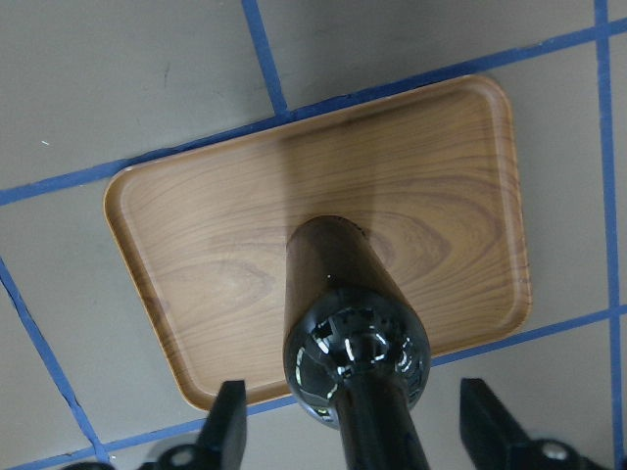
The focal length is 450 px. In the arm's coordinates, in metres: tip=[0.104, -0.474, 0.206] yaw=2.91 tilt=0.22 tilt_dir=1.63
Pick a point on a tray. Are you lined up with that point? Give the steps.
Tray: pixel (416, 165)
Spot straight below the gripper: (341, 353)
Gap right in the picture ≈ 0.079 m
Gap up in the picture ≈ 0.047 m
Picture right, in the arm's axes = (cos(yaw), sin(yaw)) = (cos(2.91), sin(2.91)) = (-0.973, 0.230)
Picture up, in the arm's axes = (-sin(yaw), cos(yaw)) = (-0.230, -0.973)
Move = gap right × picture right + gap up × picture up = 0.079 × (-0.973, 0.230) + 0.047 × (-0.230, -0.973) = (-0.088, -0.028) m
Goal = tip + move = (0.104, -0.474) + (-0.088, -0.028) = (0.016, -0.502) m
Length of the move = √((-0.088)² + (-0.028)²) = 0.092 m
Lined up (within 0.02 m)? 0.092 ≥ 0.02, so no
